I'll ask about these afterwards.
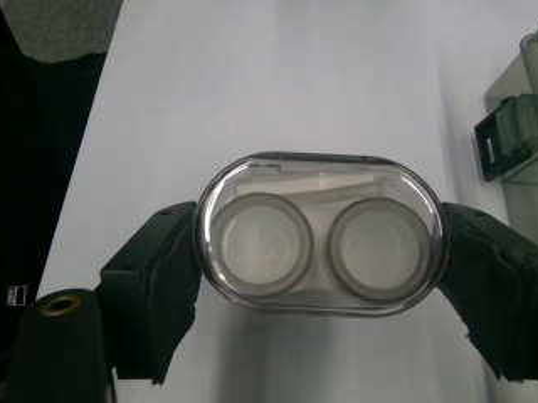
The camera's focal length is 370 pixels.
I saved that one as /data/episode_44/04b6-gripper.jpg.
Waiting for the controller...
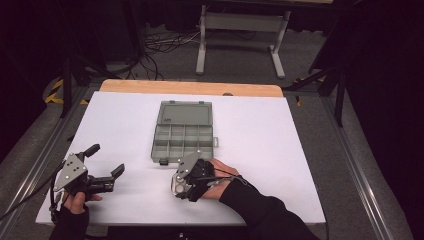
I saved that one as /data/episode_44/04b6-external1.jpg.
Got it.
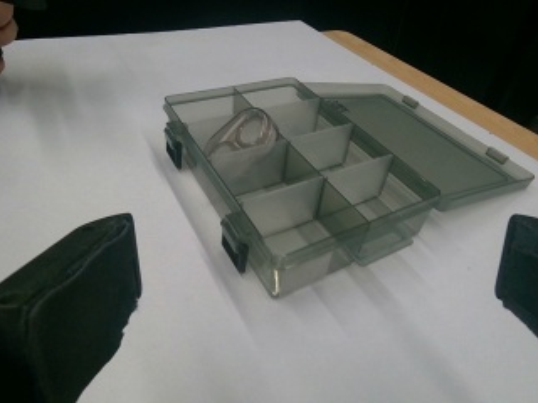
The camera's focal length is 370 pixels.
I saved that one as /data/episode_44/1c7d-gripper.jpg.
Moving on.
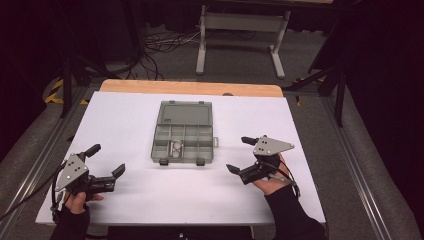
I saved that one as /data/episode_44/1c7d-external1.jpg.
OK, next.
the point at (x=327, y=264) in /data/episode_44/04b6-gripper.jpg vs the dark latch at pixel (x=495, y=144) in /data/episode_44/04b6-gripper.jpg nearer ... The point at (x=327, y=264) in /data/episode_44/04b6-gripper.jpg
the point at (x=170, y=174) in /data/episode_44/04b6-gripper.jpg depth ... 6.2 inches
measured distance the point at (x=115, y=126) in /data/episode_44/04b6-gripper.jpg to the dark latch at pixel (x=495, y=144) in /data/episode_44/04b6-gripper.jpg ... 6.5 inches
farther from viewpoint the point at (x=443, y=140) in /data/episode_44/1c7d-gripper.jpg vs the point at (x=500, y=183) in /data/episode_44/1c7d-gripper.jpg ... The point at (x=443, y=140) in /data/episode_44/1c7d-gripper.jpg
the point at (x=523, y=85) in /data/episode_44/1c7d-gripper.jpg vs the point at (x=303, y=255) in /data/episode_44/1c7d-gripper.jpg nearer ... The point at (x=303, y=255) in /data/episode_44/1c7d-gripper.jpg
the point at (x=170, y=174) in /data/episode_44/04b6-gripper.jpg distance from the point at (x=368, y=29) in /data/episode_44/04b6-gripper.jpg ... 5.0 inches
